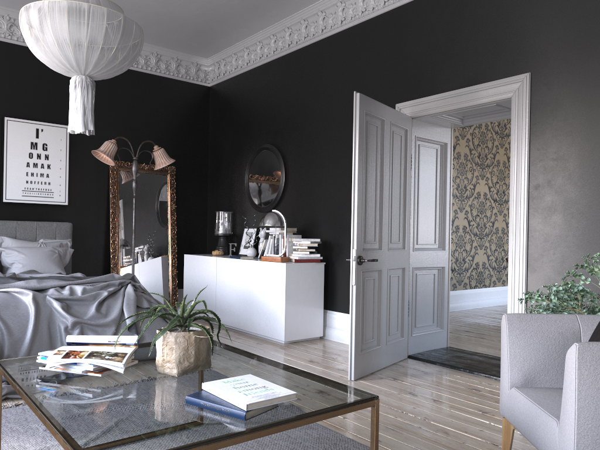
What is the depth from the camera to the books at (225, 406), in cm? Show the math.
Edge pixels: (185, 397), (264, 412)
Actual size across the view ~ 29.1 cm
Apparent size = sqrt((264 - 185)**2 + (412 - 397)**2) = 80 px
Focal length ~ 520 px
Distance from the camera = focal length * actual size / apparent size = 520 * 29.1 / 80 = 189.2 cm
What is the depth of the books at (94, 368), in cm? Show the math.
Edge pixels: (39, 367), (136, 363)
Actual size across the view ~ 43.1 cm
Apparent size = sqrt((136 - 39)**2 + (367 - 363)**2) = 97 px
Distance from the camera = focal length * actual size / apparent size = 520 * 43.1 / 97 = 231.1 cm
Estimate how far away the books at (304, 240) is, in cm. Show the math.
Edge pixels: (291, 239), (320, 240)
Actual size across the view ~ 32.9 cm
Apparent size = sqrt((320 - 291)**2 + (240 - 239)**2) = 29 px
Distance from the camera = focal length * actual size / apparent size = 520 * 32.9 / 29 = 589.9 cm
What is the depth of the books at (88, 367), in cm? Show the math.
Edge pixels: (40, 367), (133, 364)
Actual size across the view ~ 41.4 cm
Apparent size = sqrt((133 - 40)**2 + (367 - 364)**2) = 93 px
Distance from the camera = focal length * actual size / apparent size = 520 * 41.4 / 93 = 231.5 cm
